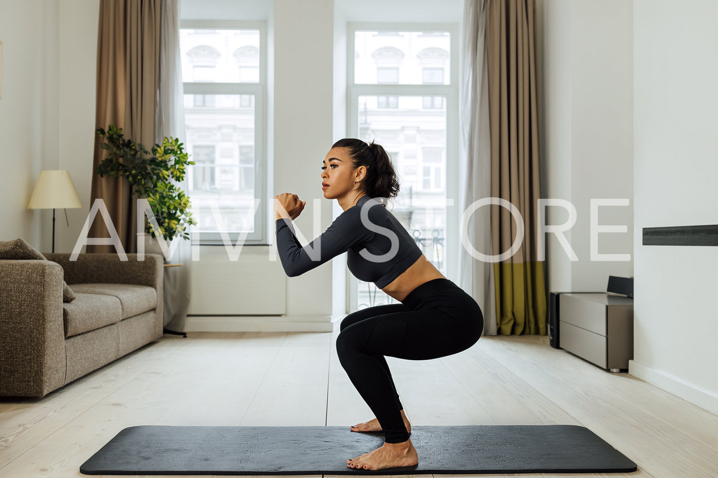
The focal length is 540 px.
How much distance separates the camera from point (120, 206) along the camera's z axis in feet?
13.1

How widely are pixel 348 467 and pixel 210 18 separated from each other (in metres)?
4.10

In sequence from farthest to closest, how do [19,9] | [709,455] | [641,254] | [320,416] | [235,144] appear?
[235,144] → [19,9] → [641,254] → [320,416] → [709,455]

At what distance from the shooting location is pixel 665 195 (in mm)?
2574

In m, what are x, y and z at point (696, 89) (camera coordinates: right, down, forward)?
(1.47, -0.65, 2.36)

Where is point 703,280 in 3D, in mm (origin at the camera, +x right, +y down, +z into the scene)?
(1481, 178, 2330)

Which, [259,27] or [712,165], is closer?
[712,165]

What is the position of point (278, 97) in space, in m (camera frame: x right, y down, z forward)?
(-0.62, -1.09, 4.18)

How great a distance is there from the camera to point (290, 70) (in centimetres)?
418

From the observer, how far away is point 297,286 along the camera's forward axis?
422cm

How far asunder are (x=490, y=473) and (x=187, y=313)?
307 centimetres

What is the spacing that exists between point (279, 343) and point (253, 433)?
5.88ft

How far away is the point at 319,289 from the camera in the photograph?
4.22m

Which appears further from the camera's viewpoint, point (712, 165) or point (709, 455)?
point (712, 165)

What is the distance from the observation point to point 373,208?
5.60 ft

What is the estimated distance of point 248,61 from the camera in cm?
463

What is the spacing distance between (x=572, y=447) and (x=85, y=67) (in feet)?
14.1

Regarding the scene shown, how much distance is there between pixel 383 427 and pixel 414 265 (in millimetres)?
505

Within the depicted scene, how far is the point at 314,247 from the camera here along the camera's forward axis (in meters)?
1.66

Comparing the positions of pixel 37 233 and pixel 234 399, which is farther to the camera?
pixel 37 233

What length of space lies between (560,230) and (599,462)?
8.05 feet

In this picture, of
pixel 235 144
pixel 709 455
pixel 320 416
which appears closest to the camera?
pixel 709 455

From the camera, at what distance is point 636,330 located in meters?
2.85
